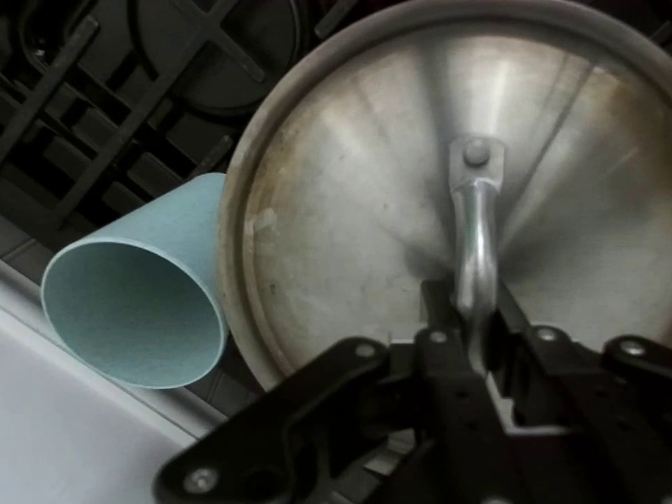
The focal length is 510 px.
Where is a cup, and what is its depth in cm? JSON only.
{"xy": [129, 315], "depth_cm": 28.9}
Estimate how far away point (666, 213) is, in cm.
17.1
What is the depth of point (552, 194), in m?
0.17
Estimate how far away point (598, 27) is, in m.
0.16
